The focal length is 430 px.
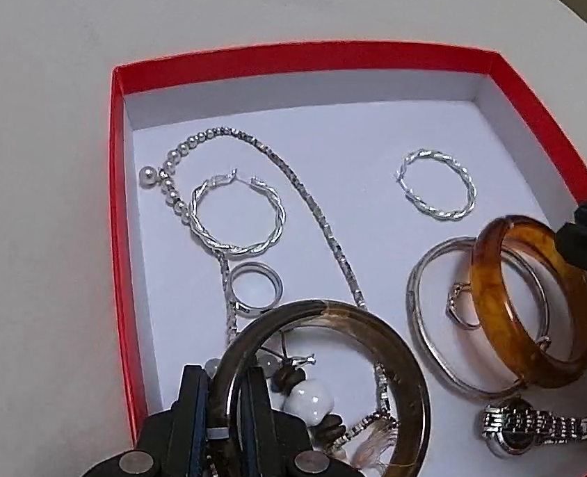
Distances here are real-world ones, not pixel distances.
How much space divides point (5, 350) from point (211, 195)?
97 millimetres

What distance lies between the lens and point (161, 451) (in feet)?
0.26

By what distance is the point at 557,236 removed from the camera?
156 millimetres

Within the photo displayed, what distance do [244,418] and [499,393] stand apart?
0.10 metres

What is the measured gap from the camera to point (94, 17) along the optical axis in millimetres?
243

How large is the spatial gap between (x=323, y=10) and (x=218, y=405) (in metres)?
0.27

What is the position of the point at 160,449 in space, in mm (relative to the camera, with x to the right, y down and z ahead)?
(-27, 44, 78)

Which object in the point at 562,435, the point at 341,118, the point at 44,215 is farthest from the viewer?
the point at 341,118

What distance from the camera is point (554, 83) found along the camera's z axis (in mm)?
279

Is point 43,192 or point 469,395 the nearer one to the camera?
point 469,395

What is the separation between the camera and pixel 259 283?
0.15 meters

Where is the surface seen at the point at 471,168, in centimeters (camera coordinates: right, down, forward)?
(8.7, -3.4, 19.4)

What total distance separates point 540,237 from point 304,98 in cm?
12.5

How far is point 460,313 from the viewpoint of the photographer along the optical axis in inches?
6.00

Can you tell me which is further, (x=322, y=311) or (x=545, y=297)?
(x=545, y=297)

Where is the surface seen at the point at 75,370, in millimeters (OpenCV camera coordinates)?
(-71, 44, 123)

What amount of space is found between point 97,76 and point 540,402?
26.3 cm

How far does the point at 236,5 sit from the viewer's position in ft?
0.86

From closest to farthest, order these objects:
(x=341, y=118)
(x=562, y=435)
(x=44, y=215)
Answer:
(x=562, y=435) → (x=44, y=215) → (x=341, y=118)

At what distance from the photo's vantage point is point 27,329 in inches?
5.00

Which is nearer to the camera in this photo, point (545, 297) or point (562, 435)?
point (562, 435)

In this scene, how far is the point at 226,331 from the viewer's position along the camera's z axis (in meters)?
0.14
